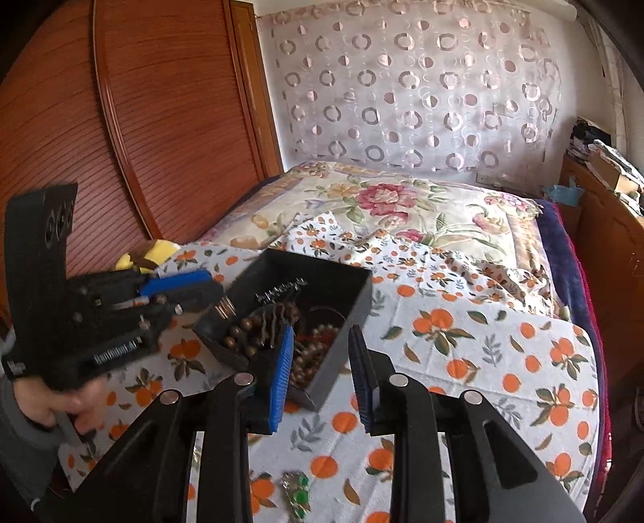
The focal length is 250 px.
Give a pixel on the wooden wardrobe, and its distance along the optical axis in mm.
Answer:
(141,121), 595 mm

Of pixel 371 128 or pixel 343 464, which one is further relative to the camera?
pixel 371 128

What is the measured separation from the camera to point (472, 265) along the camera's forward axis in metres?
0.645

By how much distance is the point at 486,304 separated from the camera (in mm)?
236

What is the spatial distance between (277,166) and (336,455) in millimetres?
2371

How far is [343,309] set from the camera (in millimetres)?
249

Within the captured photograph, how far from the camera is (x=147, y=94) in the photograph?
1.853ft

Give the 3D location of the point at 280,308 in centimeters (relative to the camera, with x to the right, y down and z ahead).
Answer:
(-4.2, 3.9, 25.1)

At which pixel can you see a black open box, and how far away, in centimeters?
(342, 282), 24.5 centimeters

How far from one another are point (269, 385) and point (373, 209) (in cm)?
97.1

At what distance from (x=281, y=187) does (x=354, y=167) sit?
1.516 ft

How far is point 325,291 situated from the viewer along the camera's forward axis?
26.1 cm

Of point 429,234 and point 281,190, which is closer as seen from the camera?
point 429,234

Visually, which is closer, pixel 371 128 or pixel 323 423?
pixel 323 423

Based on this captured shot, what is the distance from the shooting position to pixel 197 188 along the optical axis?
3.089 ft

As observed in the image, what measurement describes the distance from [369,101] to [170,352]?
6.601ft

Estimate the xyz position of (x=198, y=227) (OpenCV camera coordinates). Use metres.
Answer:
(-0.544, -0.195, 0.998)

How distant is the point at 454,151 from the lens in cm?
154.0

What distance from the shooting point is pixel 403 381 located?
0.246ft
